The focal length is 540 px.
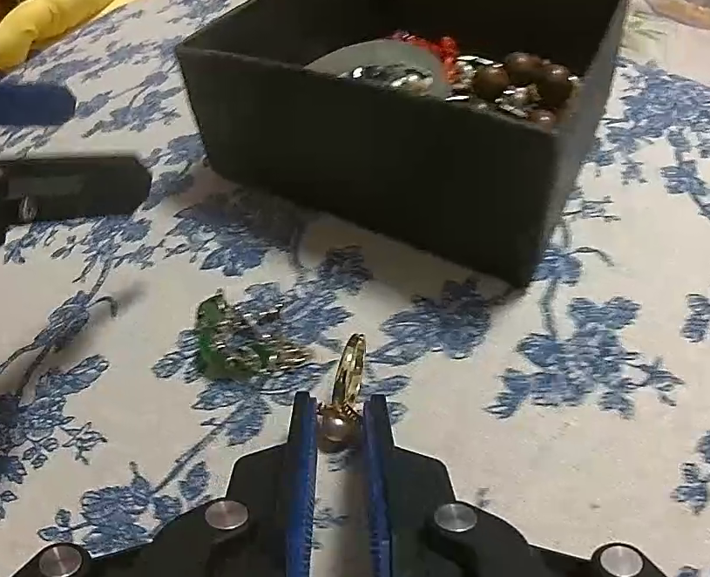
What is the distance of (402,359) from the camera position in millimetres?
144

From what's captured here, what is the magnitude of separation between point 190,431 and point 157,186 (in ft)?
0.361

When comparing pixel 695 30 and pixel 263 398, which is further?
pixel 695 30

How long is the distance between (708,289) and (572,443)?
7.5 cm

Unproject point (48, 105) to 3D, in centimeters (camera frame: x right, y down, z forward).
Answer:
(-12.7, -7.6, 18.7)

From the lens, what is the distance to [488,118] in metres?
0.117

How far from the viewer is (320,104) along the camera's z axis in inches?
5.60

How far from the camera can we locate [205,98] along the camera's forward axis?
16.9 cm

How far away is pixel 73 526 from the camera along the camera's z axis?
11.8 centimetres

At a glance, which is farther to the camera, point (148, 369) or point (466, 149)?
point (148, 369)

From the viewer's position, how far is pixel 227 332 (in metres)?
0.154

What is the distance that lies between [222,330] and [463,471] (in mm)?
79

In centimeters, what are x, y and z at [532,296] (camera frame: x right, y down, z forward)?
(5.3, 0.3, 15.3)

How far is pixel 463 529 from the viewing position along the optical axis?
0.076 meters

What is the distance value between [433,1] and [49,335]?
213 mm

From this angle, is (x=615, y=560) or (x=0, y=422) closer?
(x=615, y=560)

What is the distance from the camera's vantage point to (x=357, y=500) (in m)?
0.121
